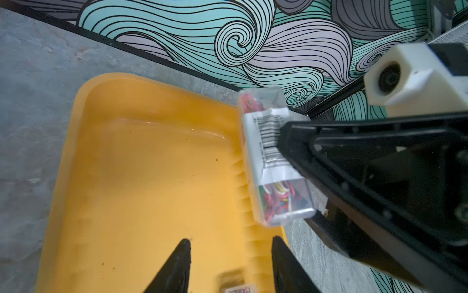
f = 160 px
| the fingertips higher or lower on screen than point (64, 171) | Lower. |
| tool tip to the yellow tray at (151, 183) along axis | 4.7 inches. |
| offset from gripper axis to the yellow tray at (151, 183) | Left by 4.3 inches, down by 2.1 inches. |
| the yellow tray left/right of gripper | Left. |
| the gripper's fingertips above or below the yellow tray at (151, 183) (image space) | Below. |
